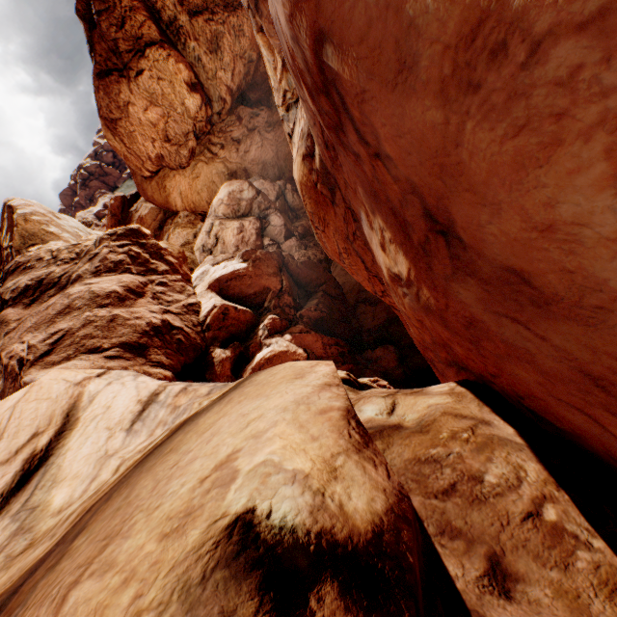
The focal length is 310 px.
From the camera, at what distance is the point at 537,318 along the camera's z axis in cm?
375

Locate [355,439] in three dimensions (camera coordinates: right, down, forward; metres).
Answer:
(0.43, 1.20, 2.83)

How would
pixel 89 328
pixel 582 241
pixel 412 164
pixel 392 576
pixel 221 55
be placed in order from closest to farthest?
pixel 392 576 < pixel 582 241 < pixel 412 164 < pixel 89 328 < pixel 221 55

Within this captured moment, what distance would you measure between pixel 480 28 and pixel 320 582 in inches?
152

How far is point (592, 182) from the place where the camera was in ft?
7.30

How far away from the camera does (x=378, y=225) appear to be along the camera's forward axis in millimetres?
7273

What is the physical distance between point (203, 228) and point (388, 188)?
30183 millimetres

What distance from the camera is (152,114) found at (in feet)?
99.2

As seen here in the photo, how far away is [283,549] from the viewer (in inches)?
73.2

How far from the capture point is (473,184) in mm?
3137

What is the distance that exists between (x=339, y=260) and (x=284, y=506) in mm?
10499

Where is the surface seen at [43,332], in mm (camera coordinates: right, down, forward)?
(-14355, 1281, 16734)

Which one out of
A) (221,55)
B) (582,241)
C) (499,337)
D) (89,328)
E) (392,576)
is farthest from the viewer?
(221,55)

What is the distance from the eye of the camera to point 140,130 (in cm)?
3175

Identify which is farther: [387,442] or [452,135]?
[387,442]

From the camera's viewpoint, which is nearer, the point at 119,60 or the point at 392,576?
the point at 392,576

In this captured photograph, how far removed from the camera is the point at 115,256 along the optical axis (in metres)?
21.2

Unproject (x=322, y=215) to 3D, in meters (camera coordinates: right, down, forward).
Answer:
(0.51, -3.39, 11.25)

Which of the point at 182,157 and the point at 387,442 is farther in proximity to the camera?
the point at 182,157

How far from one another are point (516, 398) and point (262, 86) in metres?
39.6

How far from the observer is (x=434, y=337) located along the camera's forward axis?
23.4 ft

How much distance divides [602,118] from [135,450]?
5864 mm

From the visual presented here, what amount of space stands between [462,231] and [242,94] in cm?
4048
